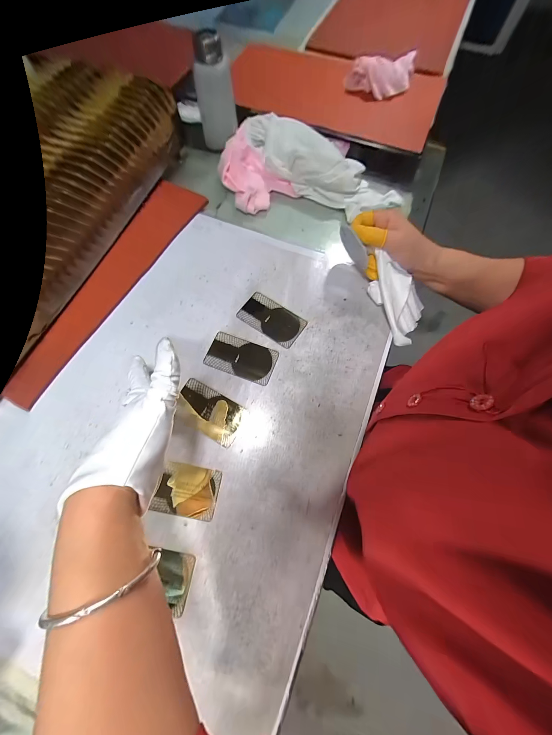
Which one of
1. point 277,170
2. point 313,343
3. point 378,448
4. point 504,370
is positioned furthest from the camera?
point 277,170

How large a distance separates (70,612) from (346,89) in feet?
2.50

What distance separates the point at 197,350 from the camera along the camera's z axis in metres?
0.32

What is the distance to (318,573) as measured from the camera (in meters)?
0.24

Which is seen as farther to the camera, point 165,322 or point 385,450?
point 165,322

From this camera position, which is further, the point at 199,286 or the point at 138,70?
the point at 138,70

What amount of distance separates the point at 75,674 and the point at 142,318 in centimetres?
31.7

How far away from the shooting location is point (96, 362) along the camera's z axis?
31.6cm

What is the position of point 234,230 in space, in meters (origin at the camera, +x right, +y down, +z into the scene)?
(-0.065, -0.216, 0.397)

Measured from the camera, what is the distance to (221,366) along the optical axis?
31.6cm

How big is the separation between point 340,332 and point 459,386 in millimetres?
172

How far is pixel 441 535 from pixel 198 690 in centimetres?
25.2

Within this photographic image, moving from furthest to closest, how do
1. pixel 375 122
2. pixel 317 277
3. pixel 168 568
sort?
pixel 375 122 > pixel 317 277 > pixel 168 568

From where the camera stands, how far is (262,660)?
22.2 cm

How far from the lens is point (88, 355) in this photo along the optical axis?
1.048 ft

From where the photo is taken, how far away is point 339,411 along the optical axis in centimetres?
29.5

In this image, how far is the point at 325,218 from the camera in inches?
16.15

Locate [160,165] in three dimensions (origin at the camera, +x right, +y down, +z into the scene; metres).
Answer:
(-0.190, -0.332, 0.414)

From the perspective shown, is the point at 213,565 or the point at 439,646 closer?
the point at 439,646

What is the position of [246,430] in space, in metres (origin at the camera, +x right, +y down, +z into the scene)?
(-0.034, 0.073, 0.290)

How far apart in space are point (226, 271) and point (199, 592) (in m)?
0.38

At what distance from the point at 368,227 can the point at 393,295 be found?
0.09 metres

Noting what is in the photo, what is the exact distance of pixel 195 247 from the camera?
38.6cm
